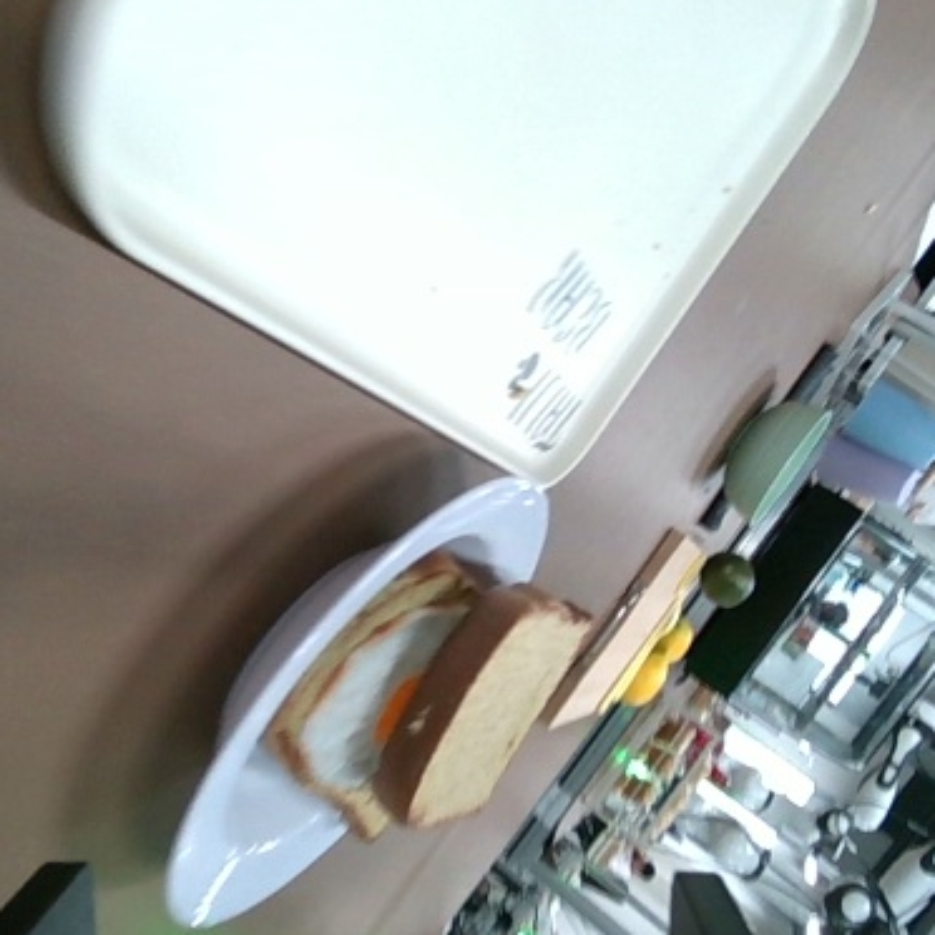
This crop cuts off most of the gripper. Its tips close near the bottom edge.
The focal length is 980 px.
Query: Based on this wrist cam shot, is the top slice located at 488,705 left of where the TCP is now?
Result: No
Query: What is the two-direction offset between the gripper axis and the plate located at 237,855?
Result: The in-plane displacement from the gripper axis to the plate located at 237,855 amounts to 7.4 centimetres to the left and 8.1 centimetres down.
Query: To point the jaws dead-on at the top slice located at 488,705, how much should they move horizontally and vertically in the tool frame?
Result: To center the top slice located at 488,705 on the tool axis, the gripper moves 2.8 centimetres to the right and 2.1 centimetres down.
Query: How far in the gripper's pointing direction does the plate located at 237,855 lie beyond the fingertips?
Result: 22.3 centimetres along the approach axis.
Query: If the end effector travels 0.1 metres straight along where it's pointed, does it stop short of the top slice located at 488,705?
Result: Yes
